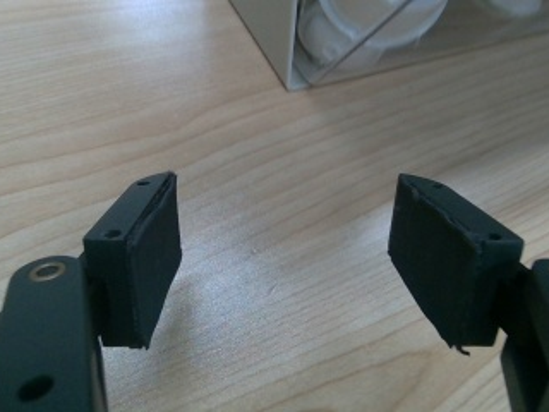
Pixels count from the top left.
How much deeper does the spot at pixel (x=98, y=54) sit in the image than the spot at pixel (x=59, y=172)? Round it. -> 0.03 m.
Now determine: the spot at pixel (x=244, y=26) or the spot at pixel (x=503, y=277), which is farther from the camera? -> The spot at pixel (x=244, y=26).
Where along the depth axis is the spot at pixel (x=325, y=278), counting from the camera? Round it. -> 0.13 m.
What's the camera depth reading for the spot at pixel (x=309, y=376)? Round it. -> 0.12 m.
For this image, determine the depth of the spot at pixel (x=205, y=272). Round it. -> 0.13 m.
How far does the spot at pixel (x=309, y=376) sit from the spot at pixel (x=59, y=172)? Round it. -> 0.12 m.
